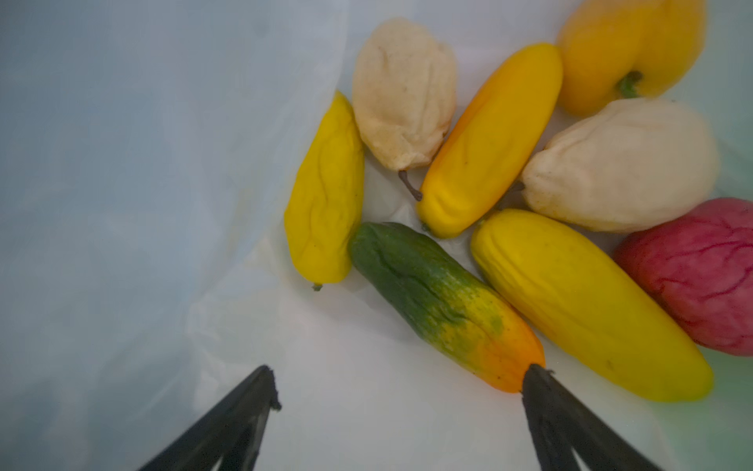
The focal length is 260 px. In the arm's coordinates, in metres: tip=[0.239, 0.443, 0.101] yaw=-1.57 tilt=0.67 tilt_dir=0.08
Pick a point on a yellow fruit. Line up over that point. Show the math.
Yellow fruit: pixel (545, 267)
Going straight down, the gripper lands at: (400, 337)
Offset right in the image ~ 0.080 m
Offset up in the image ~ 0.042 m
Image right, in the arm's axes = (cos(yaw), sin(yaw)) = (cos(-1.57), sin(-1.57)) = (0.001, -1.000)
Image up, in the arm's axes = (-sin(yaw), cos(yaw)) = (1.000, 0.001)
Move = offset right * image right + offset up * image up = 0.080 * (0.001, -1.000) + 0.042 * (1.000, 0.001) = (0.042, -0.080) m
Goal = tip + move = (0.239, 0.443) + (0.042, -0.080) = (0.281, 0.363) m
Distance to move = sqrt(0.042**2 + (-0.080)**2) = 0.090 m
Lined up already (within 0.02 m)? 0.090 >= 0.02, so no
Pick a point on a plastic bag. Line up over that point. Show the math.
Plastic bag: pixel (163, 103)
Going straight down, the gripper lands at: (400, 337)
Offset right in the image ~ -0.204 m
Offset up in the image ~ 0.175 m
Image right, in the arm's axes = (cos(yaw), sin(yaw)) = (cos(-1.57), sin(-1.57)) = (0.001, -1.000)
Image up, in the arm's axes = (-sin(yaw), cos(yaw)) = (1.000, 0.001)
Move = offset right * image right + offset up * image up = -0.204 * (0.001, -1.000) + 0.175 * (1.000, 0.001) = (0.175, 0.204) m
Goal = tip + move = (0.239, 0.443) + (0.175, 0.204) = (0.414, 0.647) m
Distance to move = sqrt(0.175**2 + 0.204**2) = 0.269 m
Lined up already (within 0.02 m)? 0.269 >= 0.02, so no
